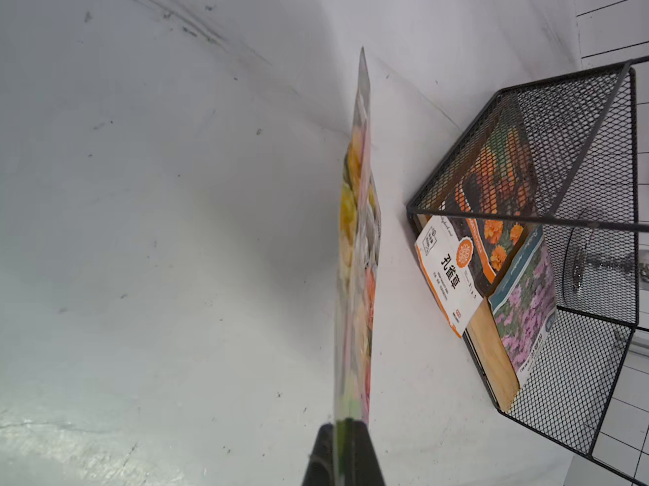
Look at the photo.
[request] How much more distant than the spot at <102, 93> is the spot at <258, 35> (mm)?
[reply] 34 mm
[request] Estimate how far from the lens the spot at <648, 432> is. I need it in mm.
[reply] 658 mm
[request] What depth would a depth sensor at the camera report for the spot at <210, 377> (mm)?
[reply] 169 mm
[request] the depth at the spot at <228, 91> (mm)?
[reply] 153 mm
